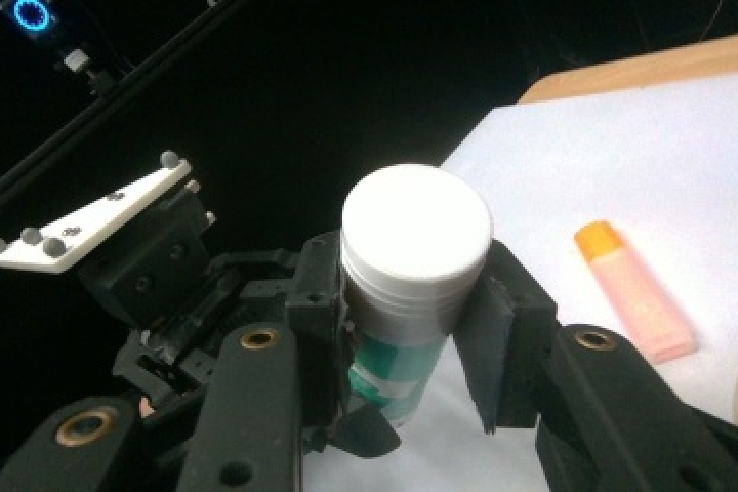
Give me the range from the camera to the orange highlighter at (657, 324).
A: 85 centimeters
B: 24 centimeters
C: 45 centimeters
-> B: 24 centimeters
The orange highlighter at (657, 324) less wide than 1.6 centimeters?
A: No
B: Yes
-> A: No
